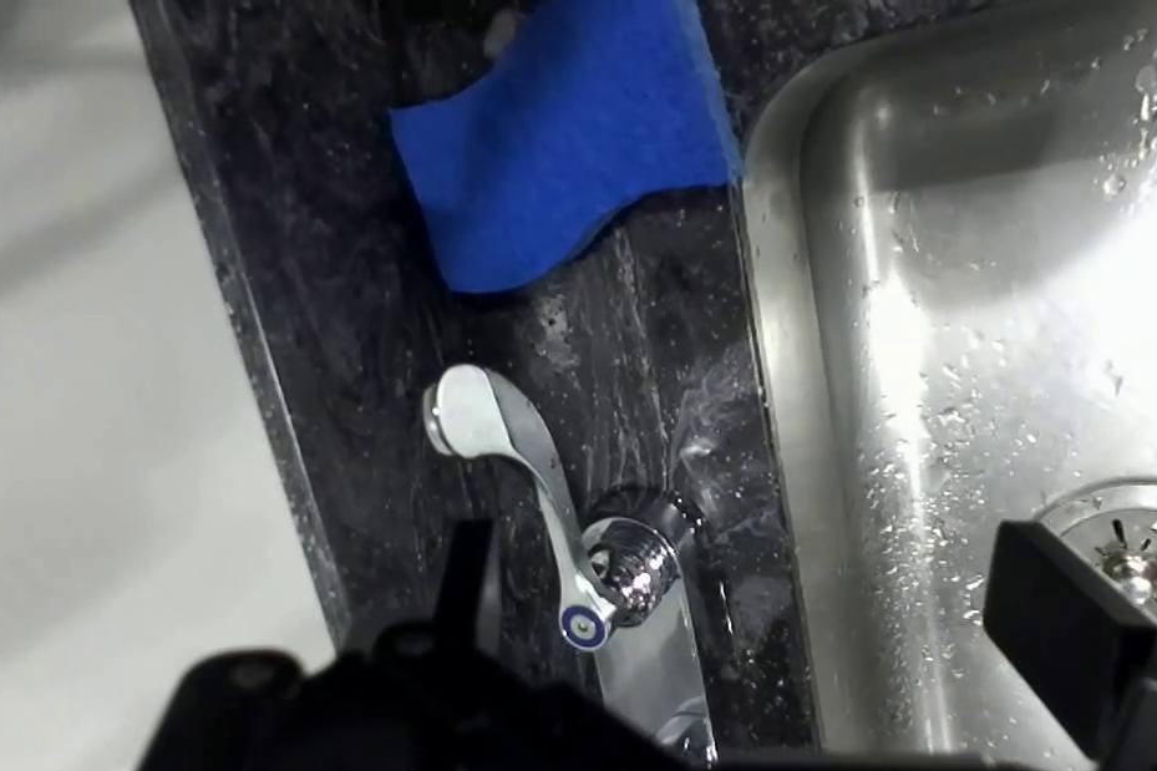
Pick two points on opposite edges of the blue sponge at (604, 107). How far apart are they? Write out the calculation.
Physical size ~ 11.2 cm
Opposite edges: (417, 202), (709, 55)
Apparent size = sqrt((709 - 417)**2 + (202 - 55)**2) = 327 px
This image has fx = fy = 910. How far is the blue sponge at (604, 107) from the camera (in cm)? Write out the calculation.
Depth = focal length * physical size / apparent size = 910 * 11.2 / 327 = 31.2 cm
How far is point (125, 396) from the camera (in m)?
0.249
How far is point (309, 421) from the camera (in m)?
0.295
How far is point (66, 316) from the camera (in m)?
0.235
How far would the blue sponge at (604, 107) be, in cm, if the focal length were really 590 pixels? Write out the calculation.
Depth = focal length * physical size / apparent size = 590 * 11.2 / 327 = 20.2 cm
